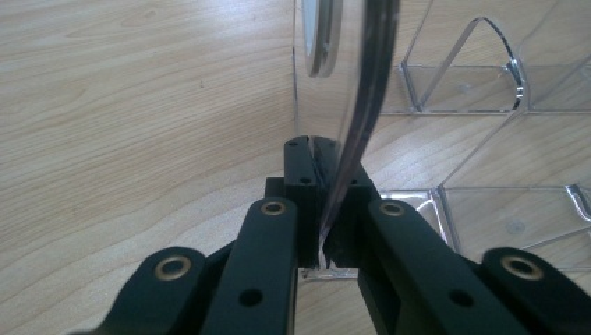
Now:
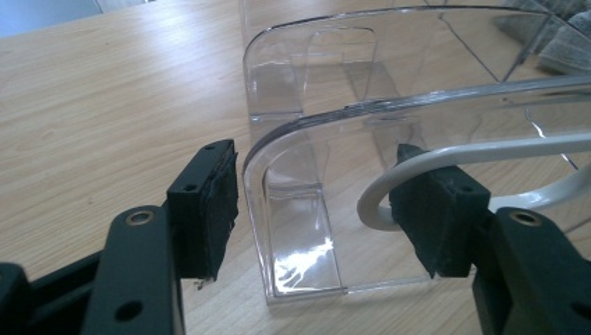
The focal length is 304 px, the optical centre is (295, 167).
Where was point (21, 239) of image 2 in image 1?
[138, 112]
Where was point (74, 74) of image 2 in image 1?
out of view
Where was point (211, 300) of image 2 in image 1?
hidden
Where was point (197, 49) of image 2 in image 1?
out of view
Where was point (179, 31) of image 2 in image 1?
out of view
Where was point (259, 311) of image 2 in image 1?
hidden
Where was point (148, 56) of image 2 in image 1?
out of view
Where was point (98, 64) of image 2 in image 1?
out of view
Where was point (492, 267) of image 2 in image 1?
on the gripper
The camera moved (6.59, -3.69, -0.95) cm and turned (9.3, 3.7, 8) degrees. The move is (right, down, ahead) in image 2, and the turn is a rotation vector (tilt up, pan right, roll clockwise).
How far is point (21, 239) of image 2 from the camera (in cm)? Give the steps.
In image 1: (138, 112)
Lens distortion: small
Without the rotation = (138, 112) rotated by (-9.3, -3.7, -8) degrees = (111, 185)
Disparity in x = 111 - 21 = 90 px
Pixels from centre = 111 - 295 = -184 px
Depth = (focal length * move right - pixels from centre * move ahead) / disparity = (304 * 6.59 - (-184) * (-0.95)) / 90 = (2003.36 - 174.8) / 90 = 1828.56 / 90 = 20.3 cm
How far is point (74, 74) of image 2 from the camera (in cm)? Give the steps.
In image 1: out of view, so can't triangulate
Depth: about 30.8 cm
